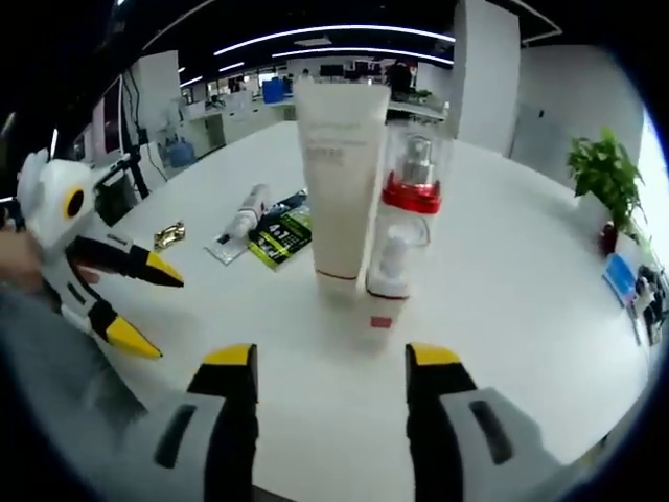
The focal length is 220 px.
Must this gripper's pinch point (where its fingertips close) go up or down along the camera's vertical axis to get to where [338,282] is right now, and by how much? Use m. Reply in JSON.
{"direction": "up", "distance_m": 0.025}

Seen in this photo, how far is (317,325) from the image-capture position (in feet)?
0.644

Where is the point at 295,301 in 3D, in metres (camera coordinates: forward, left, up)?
(0.216, 0.038, -0.052)

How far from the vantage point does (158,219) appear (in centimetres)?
34.3

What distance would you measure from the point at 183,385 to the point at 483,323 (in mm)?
307

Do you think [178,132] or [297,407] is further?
[178,132]

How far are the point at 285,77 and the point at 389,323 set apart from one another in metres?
5.743

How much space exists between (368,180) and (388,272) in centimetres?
6.2

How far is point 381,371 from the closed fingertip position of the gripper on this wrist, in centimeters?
6.5

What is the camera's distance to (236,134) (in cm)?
235.7

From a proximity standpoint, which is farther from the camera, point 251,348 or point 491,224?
point 491,224

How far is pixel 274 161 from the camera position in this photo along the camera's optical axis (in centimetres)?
51.3

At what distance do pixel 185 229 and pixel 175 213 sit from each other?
0.082 m

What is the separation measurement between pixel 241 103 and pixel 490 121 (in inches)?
122.47

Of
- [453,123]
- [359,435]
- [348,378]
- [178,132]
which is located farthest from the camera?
[178,132]

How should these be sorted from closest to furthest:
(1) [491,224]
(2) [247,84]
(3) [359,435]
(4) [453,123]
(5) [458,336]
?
(3) [359,435] < (5) [458,336] < (1) [491,224] < (4) [453,123] < (2) [247,84]

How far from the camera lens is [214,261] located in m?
0.256

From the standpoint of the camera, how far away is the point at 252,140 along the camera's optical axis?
2.366ft

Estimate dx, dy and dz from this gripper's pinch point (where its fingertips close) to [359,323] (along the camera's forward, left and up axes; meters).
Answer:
(0.070, -0.014, -0.014)

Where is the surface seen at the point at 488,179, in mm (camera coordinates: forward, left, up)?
(490, -447, 202)

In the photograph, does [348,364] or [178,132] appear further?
[178,132]

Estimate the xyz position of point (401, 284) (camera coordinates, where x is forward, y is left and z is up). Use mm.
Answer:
(115, -38, -19)

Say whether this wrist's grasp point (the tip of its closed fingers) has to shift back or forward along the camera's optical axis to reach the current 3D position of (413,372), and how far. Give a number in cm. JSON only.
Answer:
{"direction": "back", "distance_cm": 4.6}

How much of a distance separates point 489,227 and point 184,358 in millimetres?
471

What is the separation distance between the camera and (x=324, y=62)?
3.602m

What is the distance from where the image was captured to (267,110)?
6.957 feet

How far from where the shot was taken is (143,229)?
0.319 metres
